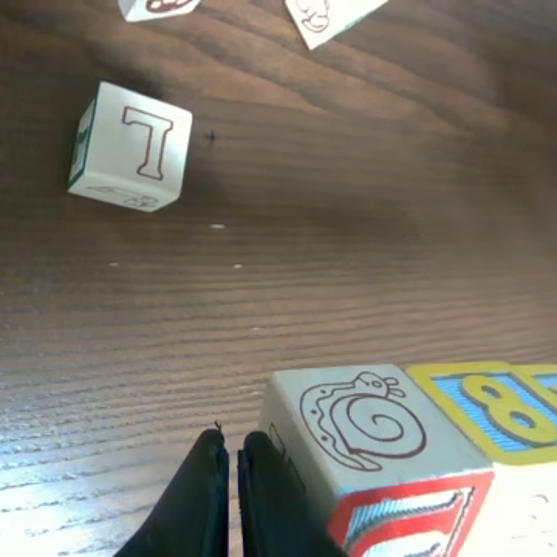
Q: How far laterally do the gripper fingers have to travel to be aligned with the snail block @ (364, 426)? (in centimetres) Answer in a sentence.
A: In the left-right direction, the snail block @ (364, 426) is displaced from the claw by 2.2 centimetres to the right.
